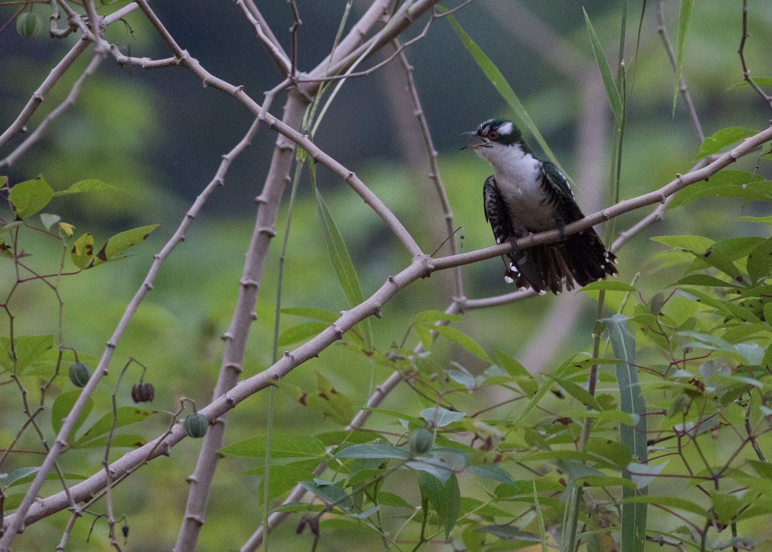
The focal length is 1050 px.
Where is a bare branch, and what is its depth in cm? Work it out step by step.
Location: (433, 164)
Endpoints: (396, 39), (463, 294)
Size in pixels = sqrt((463 - 396)^2 + (294 - 39)^2) = 264 px
Physical size: about 24.1 cm
Depth = focal length * physical size / size in pixels = 1050 * 24.1 / 264 = 95.9 cm
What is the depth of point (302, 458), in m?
0.767
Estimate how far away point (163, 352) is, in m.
1.351
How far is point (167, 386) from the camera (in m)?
1.322
